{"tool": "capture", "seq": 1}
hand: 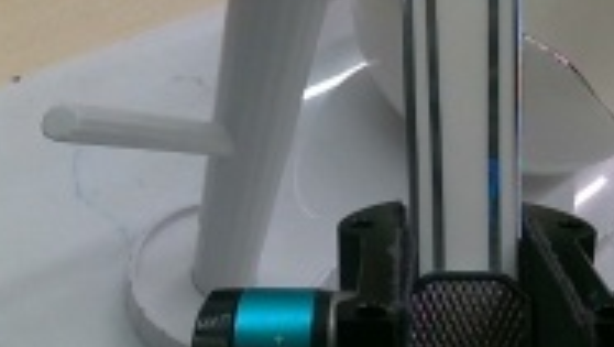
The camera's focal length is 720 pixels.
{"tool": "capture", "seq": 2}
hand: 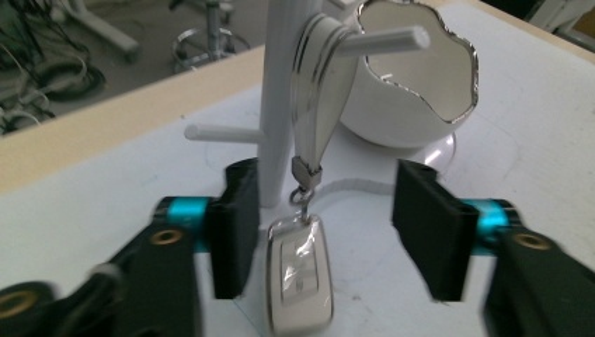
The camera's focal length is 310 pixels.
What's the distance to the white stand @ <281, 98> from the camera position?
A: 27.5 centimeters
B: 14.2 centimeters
B: 14.2 centimeters
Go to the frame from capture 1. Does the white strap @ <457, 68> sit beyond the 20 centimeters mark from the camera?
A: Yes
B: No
B: No
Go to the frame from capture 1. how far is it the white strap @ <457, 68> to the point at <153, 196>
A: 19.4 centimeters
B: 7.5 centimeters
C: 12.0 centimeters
A: 19.4 centimeters
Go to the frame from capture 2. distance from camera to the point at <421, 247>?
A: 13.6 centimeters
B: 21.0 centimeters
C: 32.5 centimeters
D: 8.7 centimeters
D: 8.7 centimeters
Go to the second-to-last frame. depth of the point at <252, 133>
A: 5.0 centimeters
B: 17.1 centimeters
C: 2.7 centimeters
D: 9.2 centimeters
B: 17.1 centimeters
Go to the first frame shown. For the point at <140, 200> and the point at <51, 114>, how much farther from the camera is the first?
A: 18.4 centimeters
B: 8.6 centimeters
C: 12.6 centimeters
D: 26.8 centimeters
C: 12.6 centimeters
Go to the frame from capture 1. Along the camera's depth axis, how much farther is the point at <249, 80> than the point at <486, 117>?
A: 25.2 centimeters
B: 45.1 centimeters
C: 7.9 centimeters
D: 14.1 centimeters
C: 7.9 centimeters
